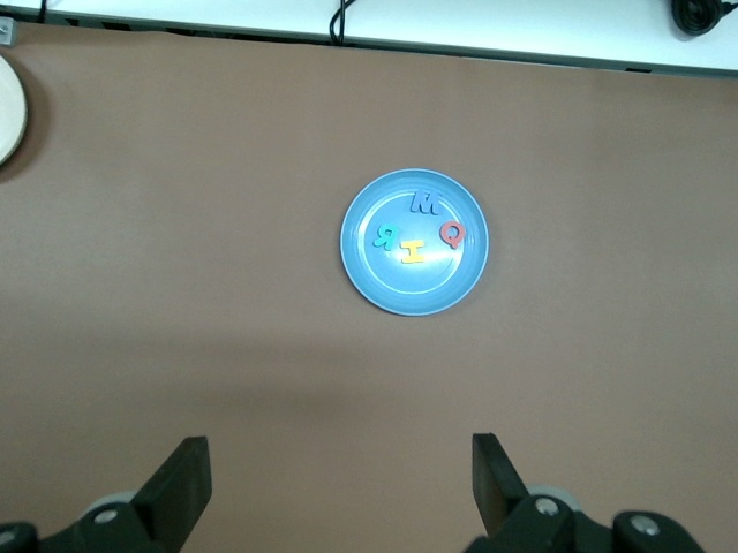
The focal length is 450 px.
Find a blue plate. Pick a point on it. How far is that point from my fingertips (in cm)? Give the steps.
Where the fingertips would meet: at (342, 440), depth ≈ 16.4 cm
Blue plate: at (404, 294), depth ≈ 60.4 cm
Forward = object depth - fingertip depth = 60.4 - 16.4 = 44.0 cm
Right of the fingertips ≈ 5.5 cm
Down from the fingertips ≈ -3.8 cm
Straight-line distance = sqrt(forward^2 + right^2 + down^2) = sqrt(44.0^2 + 5.5^2 + (-3.8)^2) = 44.5 cm
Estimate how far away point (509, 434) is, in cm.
60.0
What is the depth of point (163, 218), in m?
0.621
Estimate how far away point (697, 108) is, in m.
0.612
